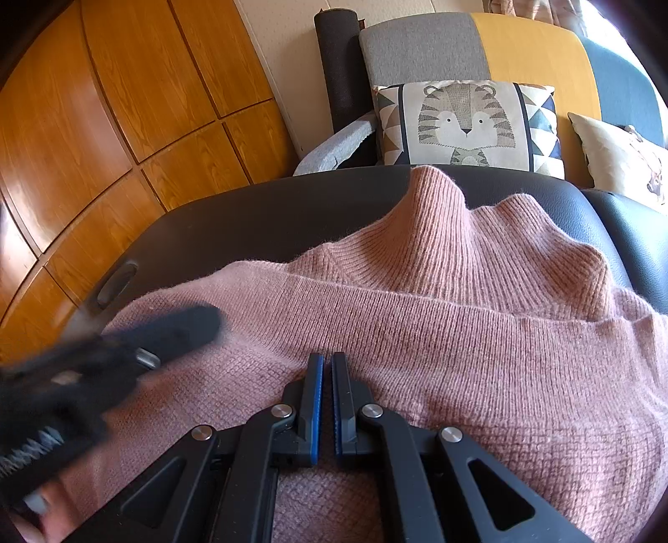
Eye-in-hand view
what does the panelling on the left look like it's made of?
Varnished wood
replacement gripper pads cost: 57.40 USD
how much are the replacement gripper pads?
57.40 USD
what is distance of the surface at (487,120) to the camera
Approx. 417 millimeters
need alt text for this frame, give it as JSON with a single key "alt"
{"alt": "Black gripper jaws in front of a pink knit turtleneck laid on a black padded surface, with cushions and wood panelling behind"}
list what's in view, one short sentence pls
A pink turtleneck sweater on a black padded surface, black gripper jaws, patterned cushions on a multicoloured seat, and wood panelling.
Say the depth of the tiger-print cushion @ (466,125).
Approx. 449 millimeters
What's the range from the camera to the pink knitted sweater @ (459,326)?
Approx. 107 millimeters
